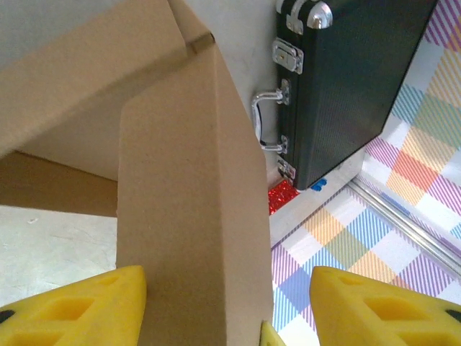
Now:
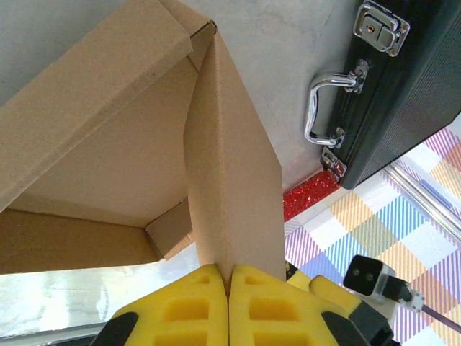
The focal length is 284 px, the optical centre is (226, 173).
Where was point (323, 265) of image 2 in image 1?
[302, 279]
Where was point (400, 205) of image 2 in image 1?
[366, 217]
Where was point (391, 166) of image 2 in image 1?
[354, 182]
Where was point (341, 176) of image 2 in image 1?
[293, 179]
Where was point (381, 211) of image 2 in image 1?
[350, 224]
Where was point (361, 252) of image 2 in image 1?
[336, 263]
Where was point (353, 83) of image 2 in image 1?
[281, 97]
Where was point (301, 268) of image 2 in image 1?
[283, 284]
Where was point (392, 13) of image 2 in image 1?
[291, 45]
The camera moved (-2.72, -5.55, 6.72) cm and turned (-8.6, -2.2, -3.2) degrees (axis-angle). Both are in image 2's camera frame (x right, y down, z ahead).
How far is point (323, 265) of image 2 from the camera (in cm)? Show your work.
Match in image 1: (302, 279)
Lens distortion: small
Corrected for the turn = (302, 279) rotated by (8.6, 2.2, 3.2) degrees = (305, 238)
Disparity in y = 238 - 265 = -27 px
Pixels from centre = 238 - 173 = 65 px
Depth = (focal length · move down - pixels from centre · move ahead) / disparity = (284 · (-5.55) - 65 · 6.72) / (-27) = (-1576.2 - 436.8) / (-27) = -2013 / (-27) = 74.6 cm
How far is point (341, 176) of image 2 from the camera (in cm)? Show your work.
Match in image 1: (293, 179)
Lens distortion: small
Corrected for the turn = (293, 179) rotated by (8.6, 2.2, 3.2) degrees = (306, 140)
Disparity in y = 140 - 176 = -36 px
Pixels from centre = 140 - 173 = -33 px
Depth = (focal length · move down - pixels from centre · move ahead) / disparity = (284 · (-5.55) - (-33) · 6.72) / (-36) = (-1576.2 - (-221.76)) / (-36) = -1354.44 / (-36) = 37.6 cm
